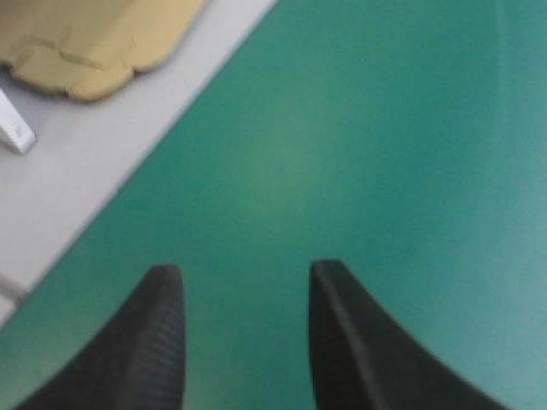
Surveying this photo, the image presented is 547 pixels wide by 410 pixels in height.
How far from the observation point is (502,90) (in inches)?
14.82

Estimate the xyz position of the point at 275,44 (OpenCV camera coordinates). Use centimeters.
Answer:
(0.1, -10.7, 41.0)

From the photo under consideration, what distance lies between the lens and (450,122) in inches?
14.51

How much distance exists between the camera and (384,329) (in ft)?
0.305

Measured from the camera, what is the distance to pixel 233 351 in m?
0.315

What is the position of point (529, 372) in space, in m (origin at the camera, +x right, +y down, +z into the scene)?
(0.115, 0.074, 0.300)

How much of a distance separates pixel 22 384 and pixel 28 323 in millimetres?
31

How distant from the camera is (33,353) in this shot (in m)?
0.325

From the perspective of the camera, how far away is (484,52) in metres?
0.391

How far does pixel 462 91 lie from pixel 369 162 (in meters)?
0.075

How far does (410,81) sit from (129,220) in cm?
18.9

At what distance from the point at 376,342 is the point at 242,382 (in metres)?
0.230

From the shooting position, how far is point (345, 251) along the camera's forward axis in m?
0.336

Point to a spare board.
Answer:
(80, 9)

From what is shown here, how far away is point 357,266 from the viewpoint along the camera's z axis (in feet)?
1.085
